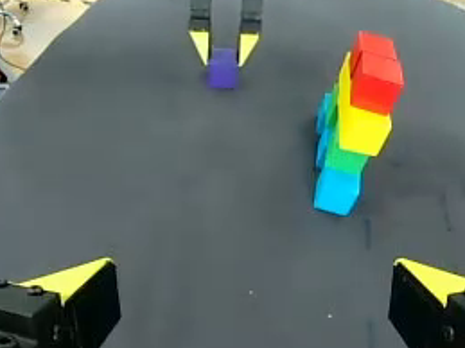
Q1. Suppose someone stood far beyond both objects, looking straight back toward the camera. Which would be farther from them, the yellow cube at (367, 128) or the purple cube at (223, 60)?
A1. the yellow cube

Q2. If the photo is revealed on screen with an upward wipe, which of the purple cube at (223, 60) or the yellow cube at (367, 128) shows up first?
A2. the yellow cube

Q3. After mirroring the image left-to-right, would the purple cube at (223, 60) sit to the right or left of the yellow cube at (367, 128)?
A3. right

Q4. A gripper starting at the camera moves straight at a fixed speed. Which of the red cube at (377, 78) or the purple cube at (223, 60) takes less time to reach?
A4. the red cube

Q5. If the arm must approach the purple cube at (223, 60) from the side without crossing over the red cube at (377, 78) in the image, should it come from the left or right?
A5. left

